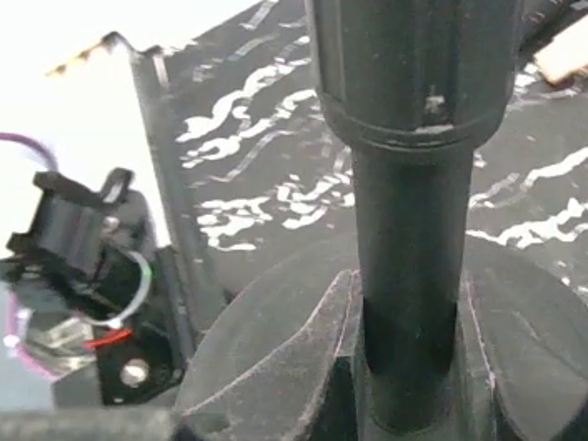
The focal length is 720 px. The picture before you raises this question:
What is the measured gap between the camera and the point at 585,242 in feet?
1.581

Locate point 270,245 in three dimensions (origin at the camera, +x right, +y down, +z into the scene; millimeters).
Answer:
(-16, 20, 604)

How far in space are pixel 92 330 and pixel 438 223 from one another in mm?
561

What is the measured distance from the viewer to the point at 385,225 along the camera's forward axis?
101mm

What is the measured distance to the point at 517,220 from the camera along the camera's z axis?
20.20 inches

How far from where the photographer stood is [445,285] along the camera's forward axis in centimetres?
11.1

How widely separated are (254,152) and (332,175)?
0.087 meters

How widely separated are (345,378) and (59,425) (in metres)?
0.063

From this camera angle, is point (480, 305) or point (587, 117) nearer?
point (480, 305)

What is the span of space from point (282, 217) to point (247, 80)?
165mm

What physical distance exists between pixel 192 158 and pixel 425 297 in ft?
1.944

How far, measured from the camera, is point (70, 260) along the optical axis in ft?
1.714

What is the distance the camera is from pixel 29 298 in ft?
1.820

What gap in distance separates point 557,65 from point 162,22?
444 millimetres

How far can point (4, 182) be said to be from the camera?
0.499 meters

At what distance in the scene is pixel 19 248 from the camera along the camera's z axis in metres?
0.501

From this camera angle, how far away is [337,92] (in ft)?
0.280

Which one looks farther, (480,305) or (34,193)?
(34,193)

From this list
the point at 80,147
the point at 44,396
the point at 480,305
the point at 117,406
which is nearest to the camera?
the point at 480,305

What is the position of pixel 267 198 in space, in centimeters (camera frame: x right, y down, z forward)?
(-2.0, -1.9, 62.8)

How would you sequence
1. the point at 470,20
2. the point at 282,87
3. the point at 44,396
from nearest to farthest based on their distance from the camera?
the point at 470,20, the point at 44,396, the point at 282,87

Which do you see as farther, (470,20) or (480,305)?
(480,305)

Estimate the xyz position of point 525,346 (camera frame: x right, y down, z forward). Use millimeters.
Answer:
(32, 17, 96)
